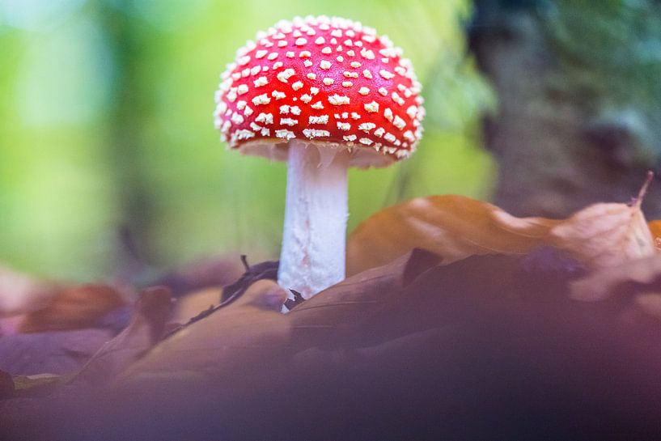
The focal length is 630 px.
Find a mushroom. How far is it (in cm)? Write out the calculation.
Position in the image: (319, 128)
Opposite edges: (311, 295), (324, 16)
Size in pixels = sqrt((324 - 311)^2 + (295 - 16)^2) = 279 px
Actual size: about 10.6 cm
Depth = focal length * actual size / size in pixels = 630 * 10.6 / 279 = 23.9 cm
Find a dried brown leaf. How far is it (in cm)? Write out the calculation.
Position in the image: (442, 232)
Opposite edges: (349, 239), (557, 222)
Size in pixels = sqrt((557 - 349)^2 + (239 - 222)^2) = 209 px
Actual size: about 7.8 cm
Depth = focal length * actual size / size in pixels = 630 * 7.8 / 209 = 23.5 cm
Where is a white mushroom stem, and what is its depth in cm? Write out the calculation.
Position in the image: (315, 218)
Opposite edges: (308, 298), (319, 146)
Size in pixels = sqrt((319 - 308)^2 + (298 - 146)^2) = 152 px
Actual size: about 6.4 cm
Depth = focal length * actual size / size in pixels = 630 * 6.4 / 152 = 26.5 cm
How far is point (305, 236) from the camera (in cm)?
26.4
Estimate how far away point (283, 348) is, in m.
0.17
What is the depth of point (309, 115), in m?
0.23
